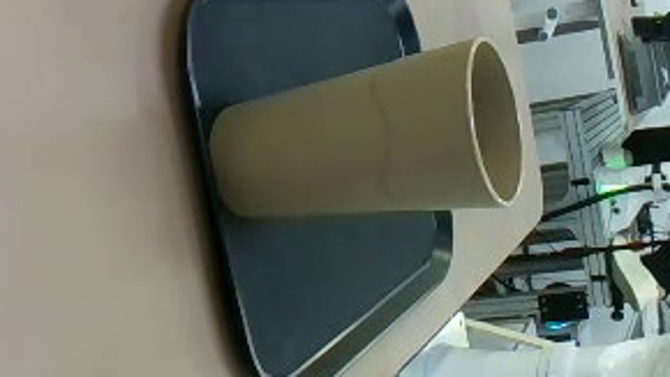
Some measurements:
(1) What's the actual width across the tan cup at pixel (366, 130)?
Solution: Roughly 7.5 cm
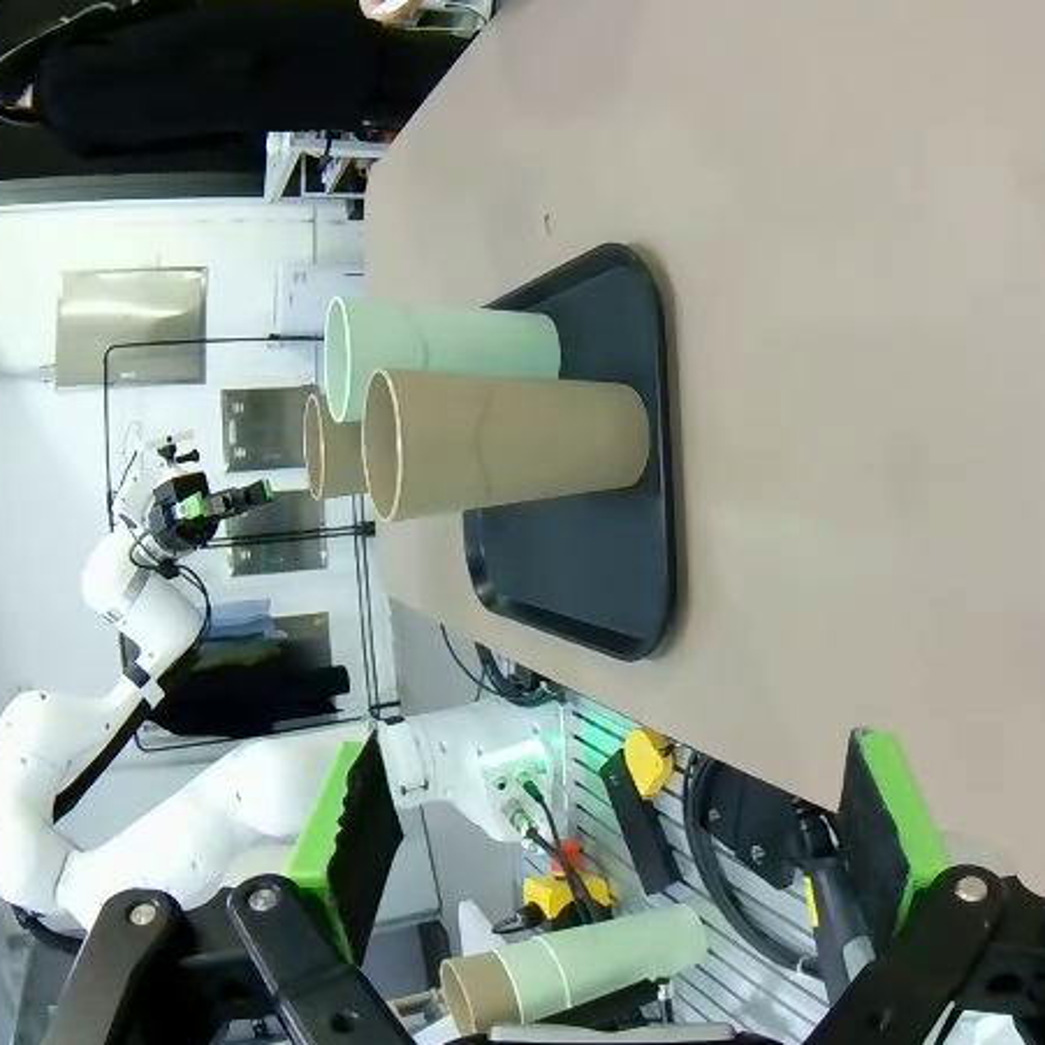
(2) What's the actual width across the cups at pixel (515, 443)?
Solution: Roughly 7.0 cm
